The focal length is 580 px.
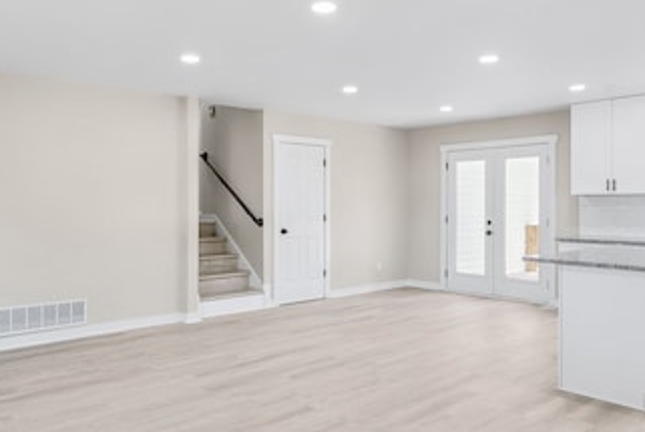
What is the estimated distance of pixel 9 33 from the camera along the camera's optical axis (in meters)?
4.12

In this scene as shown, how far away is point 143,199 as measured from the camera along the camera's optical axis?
20.7 ft

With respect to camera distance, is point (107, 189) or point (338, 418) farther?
point (107, 189)

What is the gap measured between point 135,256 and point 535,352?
415cm

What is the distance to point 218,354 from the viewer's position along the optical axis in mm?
5154

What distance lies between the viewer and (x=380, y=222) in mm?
8956

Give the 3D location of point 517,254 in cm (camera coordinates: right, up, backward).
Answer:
(272, -53, -800)

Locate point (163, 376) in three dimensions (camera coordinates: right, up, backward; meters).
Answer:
(-1.23, -1.24, -4.50)

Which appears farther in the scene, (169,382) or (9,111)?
(9,111)

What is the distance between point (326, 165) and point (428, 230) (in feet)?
6.81

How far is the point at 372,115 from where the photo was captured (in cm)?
792

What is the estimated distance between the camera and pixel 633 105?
633 cm

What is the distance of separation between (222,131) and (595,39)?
5.39 meters

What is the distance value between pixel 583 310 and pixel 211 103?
4874mm

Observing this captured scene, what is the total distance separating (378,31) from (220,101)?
3356 millimetres

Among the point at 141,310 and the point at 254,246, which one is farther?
the point at 254,246

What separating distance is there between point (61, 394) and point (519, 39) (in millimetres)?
4196

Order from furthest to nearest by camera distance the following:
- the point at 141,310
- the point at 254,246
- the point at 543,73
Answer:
the point at 254,246, the point at 141,310, the point at 543,73

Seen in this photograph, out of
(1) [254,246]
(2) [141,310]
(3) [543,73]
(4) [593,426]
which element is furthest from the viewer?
(1) [254,246]

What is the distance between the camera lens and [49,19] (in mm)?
3802

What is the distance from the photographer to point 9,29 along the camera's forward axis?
4.02 meters

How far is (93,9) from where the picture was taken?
11.9ft

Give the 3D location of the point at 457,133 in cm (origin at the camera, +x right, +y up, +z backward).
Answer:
(203, 125, -863)
